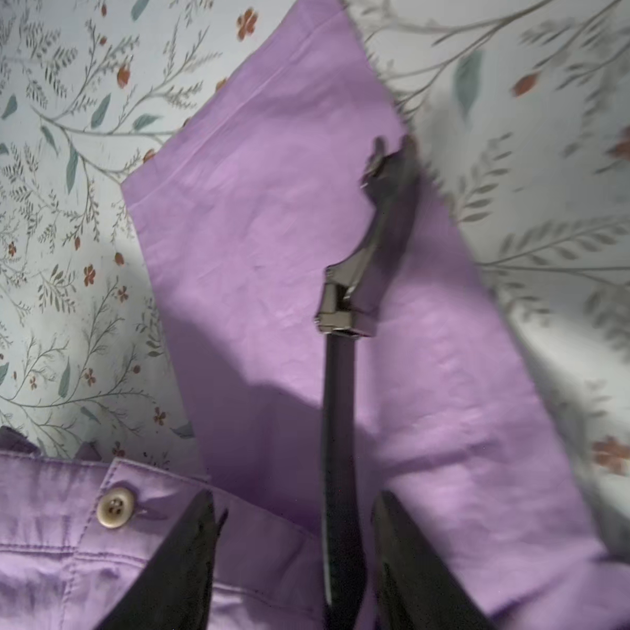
Query: Tell me if the gripper is on the right or left side of the lilac cloth at (249, 208) as shown in the photo. Return JSON.
Result: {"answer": "right"}
Query: Moving the gripper 6 cm ahead, are its fingertips carried past the lilac cloth at (249, 208)? Return JSON.
Result: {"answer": false}
